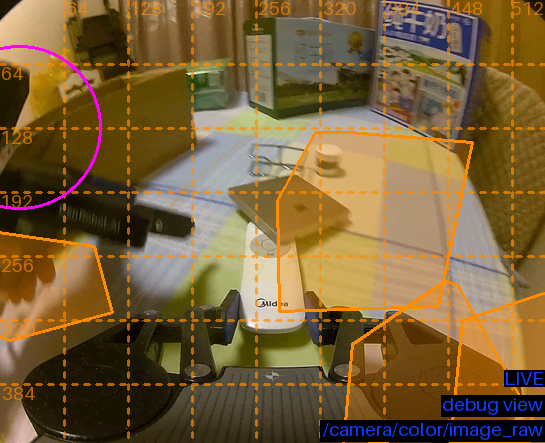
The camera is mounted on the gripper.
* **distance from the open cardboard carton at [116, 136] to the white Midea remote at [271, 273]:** 260 mm
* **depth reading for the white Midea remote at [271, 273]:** 154 mm
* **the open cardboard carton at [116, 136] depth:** 254 mm
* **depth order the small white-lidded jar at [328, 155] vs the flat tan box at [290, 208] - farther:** the small white-lidded jar
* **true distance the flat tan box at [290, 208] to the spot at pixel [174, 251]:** 110 mm
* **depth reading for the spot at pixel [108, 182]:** 203 mm
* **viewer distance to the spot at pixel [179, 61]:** 1331 mm
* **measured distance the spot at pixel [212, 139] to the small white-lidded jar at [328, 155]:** 210 mm
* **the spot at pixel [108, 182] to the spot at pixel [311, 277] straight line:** 204 mm
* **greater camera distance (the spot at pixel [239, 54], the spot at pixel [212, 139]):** the spot at pixel [239, 54]
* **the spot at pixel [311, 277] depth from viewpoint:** 200 mm
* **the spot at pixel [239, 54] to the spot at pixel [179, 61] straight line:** 485 mm
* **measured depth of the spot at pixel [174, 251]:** 221 mm
